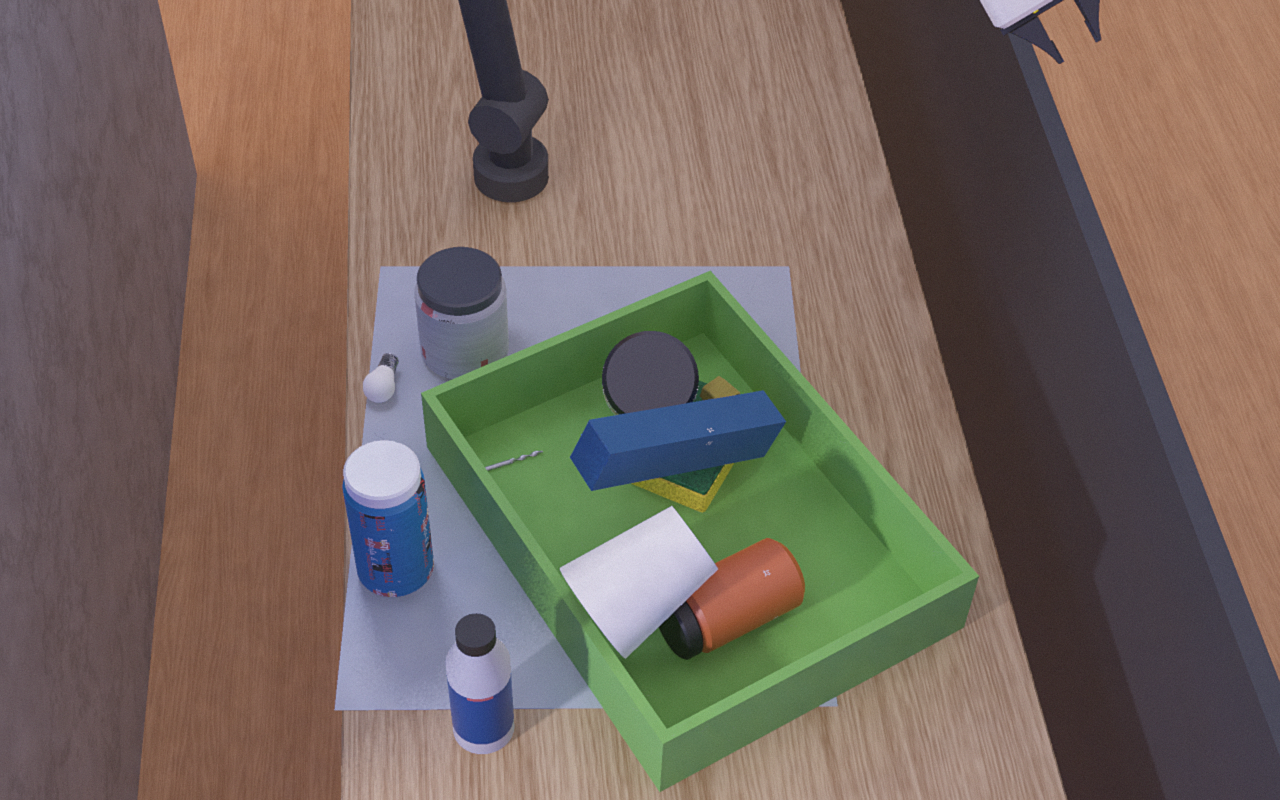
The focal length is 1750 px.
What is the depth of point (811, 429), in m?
1.556
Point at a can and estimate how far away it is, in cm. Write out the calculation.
Pixel: (649, 373)
Edges: (602, 377), (695, 362)
Size in pixels = √((695 − 602)² + (377 − 362)²) = 94 px
Physical size ≈ 8.2 cm
Depth = focal length × physical size / size in pixels = 1750 × 8.2 / 94 = 152.7 cm
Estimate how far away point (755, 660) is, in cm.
144.1
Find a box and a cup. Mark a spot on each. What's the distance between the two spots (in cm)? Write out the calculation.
Box: at (676, 439), depth ≈ 144.5 cm
Cup: at (639, 578), depth ≈ 134.7 cm
Difference across the image ≈ 10.9 cm
Depth difference = 144.5 − 134.7 = 9.8 cm
Straight-line distance = √(difference across the image² + depth difference²) = √(10.9² + 9.8²) = 14.7 cm
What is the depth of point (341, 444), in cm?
268.8
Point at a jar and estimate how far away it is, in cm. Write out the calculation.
Pixel: (736, 599)
Edges: (662, 633), (797, 564)
Size in pixels = √((797 − 662)² + (633 − 564)²) = 152 px
Physical size ≈ 12.4 cm
Depth = focal length × physical size / size in pixels = 1750 × 12.4 / 152 = 142.8 cm
